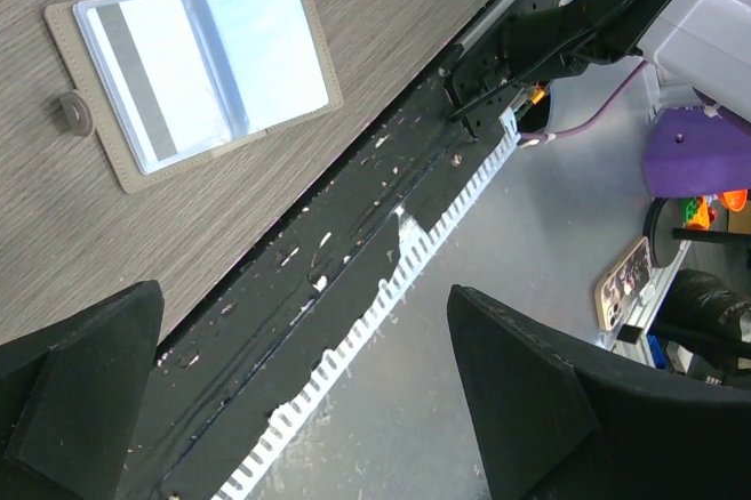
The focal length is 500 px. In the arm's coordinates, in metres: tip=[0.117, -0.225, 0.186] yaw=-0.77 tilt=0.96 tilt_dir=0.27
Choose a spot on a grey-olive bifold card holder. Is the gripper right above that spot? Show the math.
Grey-olive bifold card holder: at (196, 54)
Spot straight below the gripper: (131, 239)
Error right in the image ≈ 0.036 m
Error up in the image ≈ 0.108 m
Image right, in the arm's axes = (cos(yaw), sin(yaw)) = (cos(-0.77), sin(-0.77)) = (0.718, -0.696)
Image up, in the arm's axes = (-sin(yaw), cos(yaw)) = (0.696, 0.718)
Move = error right × image right + error up × image up = 0.036 × (0.718, -0.696) + 0.108 × (0.696, 0.718) = (0.101, 0.052) m
New position = tip + move = (0.117, -0.225) + (0.101, 0.052) = (0.218, -0.173) m
Distance to move = √(0.101² + 0.052²) = 0.114 m
Lined up (within 0.02 m)? 0.114 ≥ 0.02, so no
